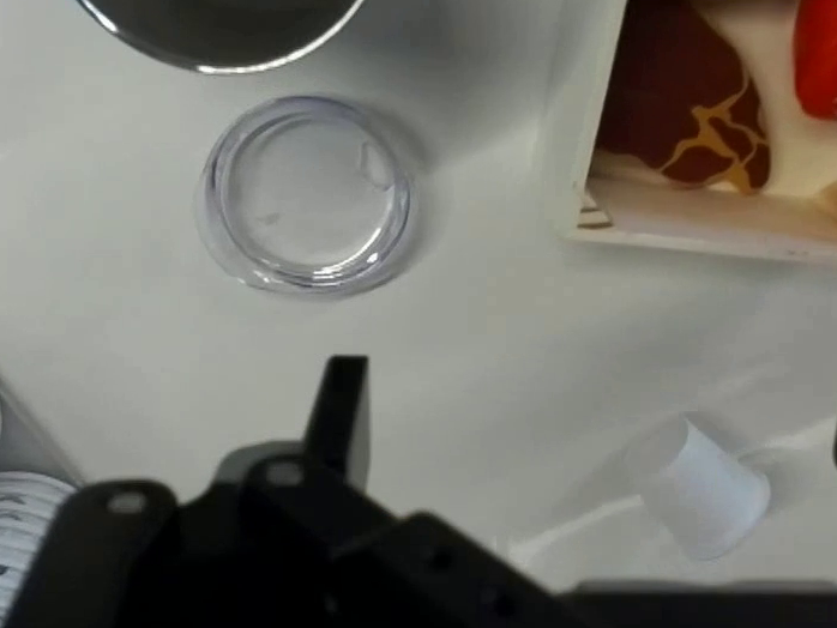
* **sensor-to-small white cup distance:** 387 mm
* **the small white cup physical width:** 59 mm
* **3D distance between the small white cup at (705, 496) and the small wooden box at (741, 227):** 137 mm
